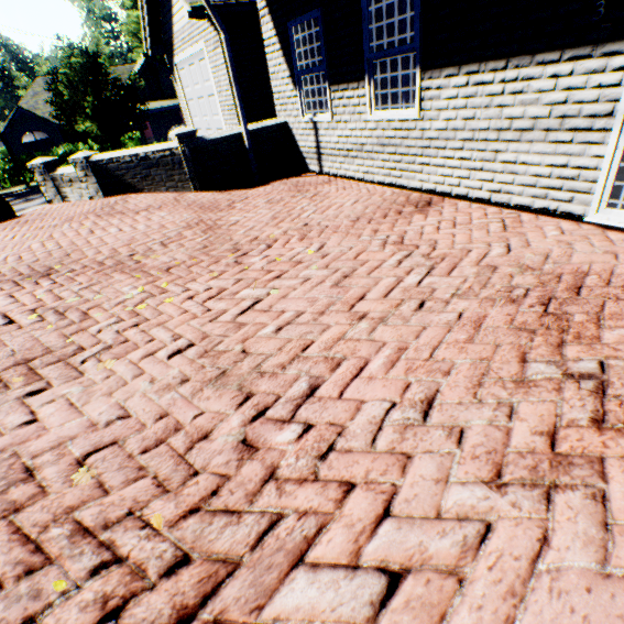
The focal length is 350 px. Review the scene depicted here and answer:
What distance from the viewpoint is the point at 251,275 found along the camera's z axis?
12.2 ft

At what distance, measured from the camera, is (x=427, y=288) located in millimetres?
3118

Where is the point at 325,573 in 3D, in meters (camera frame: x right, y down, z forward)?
(0.05, 1.05, 1.44)

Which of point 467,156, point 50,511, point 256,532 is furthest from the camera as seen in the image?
point 467,156

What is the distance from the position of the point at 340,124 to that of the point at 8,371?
19.4 feet

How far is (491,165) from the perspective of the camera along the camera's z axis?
4305 millimetres

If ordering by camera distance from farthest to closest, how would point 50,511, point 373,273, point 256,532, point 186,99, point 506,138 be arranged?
1. point 186,99
2. point 506,138
3. point 373,273
4. point 50,511
5. point 256,532

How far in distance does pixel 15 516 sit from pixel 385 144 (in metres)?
5.90

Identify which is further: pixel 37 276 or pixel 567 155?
pixel 37 276

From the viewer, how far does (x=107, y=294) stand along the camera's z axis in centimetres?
366

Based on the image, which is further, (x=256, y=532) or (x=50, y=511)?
(x=50, y=511)

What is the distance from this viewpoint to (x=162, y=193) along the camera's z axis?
7151 mm

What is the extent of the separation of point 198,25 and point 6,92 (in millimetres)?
98114

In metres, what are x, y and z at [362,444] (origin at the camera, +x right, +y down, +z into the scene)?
(0.27, 0.71, 1.91)

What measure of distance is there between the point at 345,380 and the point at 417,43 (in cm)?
444

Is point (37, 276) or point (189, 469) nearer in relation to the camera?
point (189, 469)

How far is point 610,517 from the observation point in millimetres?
1507

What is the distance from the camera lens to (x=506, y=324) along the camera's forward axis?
261 centimetres

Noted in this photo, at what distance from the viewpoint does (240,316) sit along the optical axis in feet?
10.1

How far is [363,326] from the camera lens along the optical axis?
2.77 metres

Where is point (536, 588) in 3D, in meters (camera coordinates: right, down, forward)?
(0.82, 1.01, 1.34)

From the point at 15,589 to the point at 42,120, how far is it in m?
41.8

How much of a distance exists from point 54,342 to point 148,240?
7.68 ft
